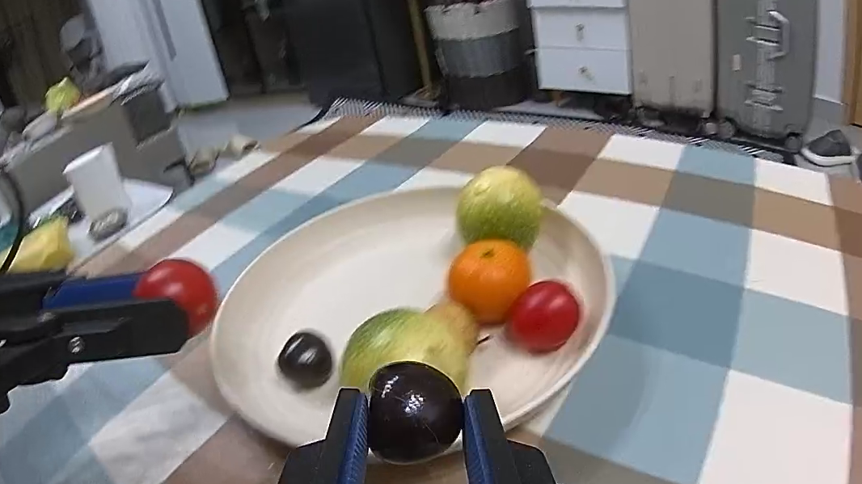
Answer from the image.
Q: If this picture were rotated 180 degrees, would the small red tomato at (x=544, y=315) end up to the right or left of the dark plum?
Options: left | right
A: left
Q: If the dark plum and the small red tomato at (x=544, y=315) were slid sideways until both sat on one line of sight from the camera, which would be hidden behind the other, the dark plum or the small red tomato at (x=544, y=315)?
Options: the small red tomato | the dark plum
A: the small red tomato
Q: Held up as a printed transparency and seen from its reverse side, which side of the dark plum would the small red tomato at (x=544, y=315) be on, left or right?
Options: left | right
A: left
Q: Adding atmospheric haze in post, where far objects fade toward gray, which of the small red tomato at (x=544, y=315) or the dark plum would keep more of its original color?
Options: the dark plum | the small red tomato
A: the dark plum
